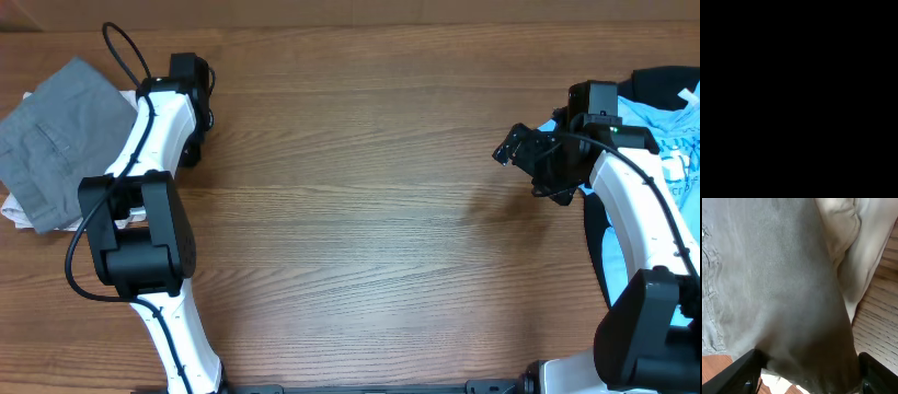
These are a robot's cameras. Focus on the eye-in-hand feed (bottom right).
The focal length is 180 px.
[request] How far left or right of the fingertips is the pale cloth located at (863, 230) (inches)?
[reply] 1.4 inches right
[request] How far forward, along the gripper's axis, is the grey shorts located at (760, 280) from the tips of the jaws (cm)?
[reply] approx. 3.1 centimeters
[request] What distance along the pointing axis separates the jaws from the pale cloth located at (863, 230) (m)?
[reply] approx. 0.052 meters
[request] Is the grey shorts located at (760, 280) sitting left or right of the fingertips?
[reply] left
